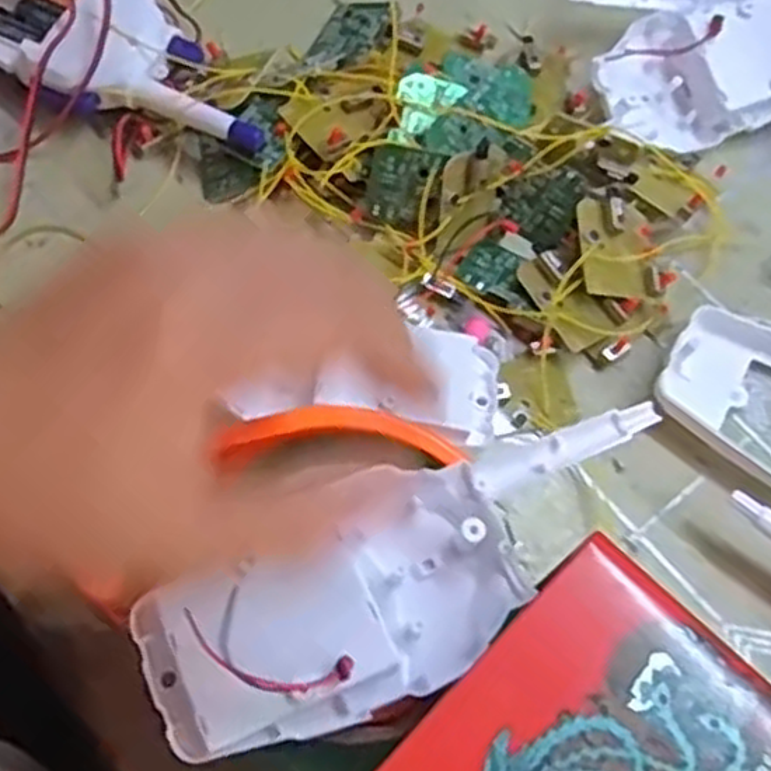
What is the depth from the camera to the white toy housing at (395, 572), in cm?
27.0
